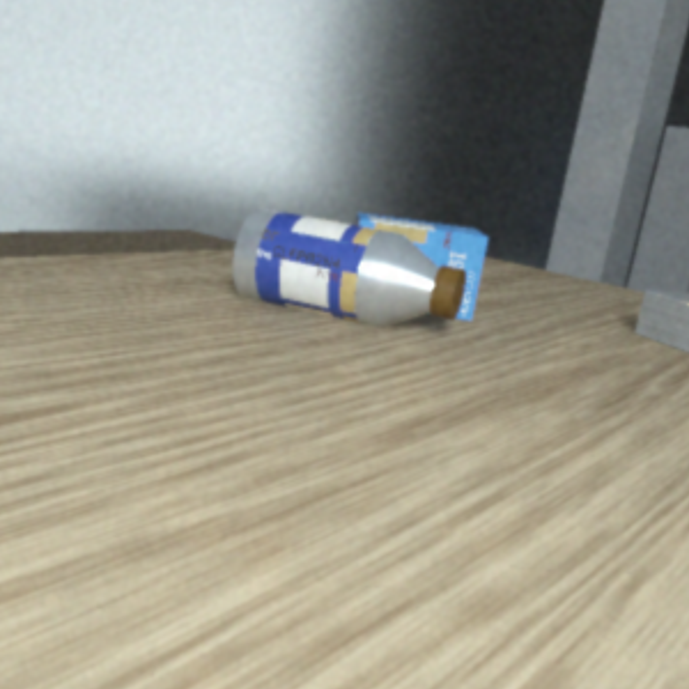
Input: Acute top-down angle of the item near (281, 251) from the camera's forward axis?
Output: 72 degrees
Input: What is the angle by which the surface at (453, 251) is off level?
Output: 90 degrees
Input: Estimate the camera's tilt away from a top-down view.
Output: 77 degrees
